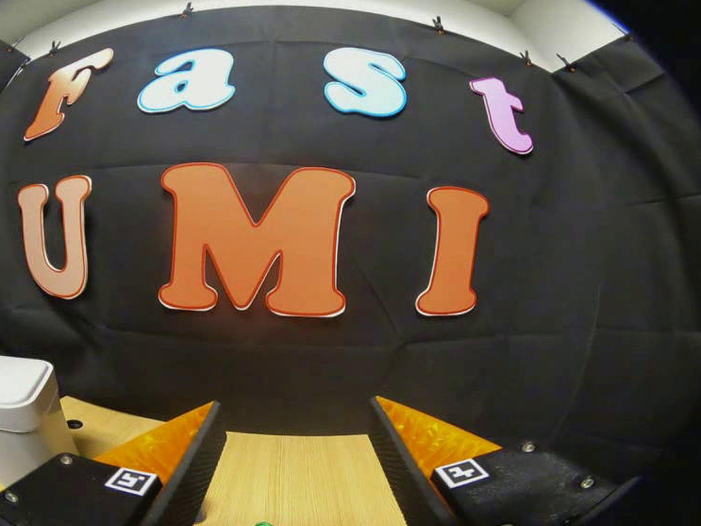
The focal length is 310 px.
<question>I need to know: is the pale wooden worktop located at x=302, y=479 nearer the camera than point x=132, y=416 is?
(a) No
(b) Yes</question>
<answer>b</answer>
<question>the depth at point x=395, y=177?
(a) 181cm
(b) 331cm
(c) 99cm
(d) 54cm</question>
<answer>d</answer>
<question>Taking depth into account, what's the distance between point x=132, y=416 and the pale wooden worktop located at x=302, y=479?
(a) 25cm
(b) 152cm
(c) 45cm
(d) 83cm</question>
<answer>c</answer>
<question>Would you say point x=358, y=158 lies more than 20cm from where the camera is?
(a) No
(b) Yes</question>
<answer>b</answer>
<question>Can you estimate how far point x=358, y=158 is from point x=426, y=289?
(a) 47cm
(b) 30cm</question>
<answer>b</answer>
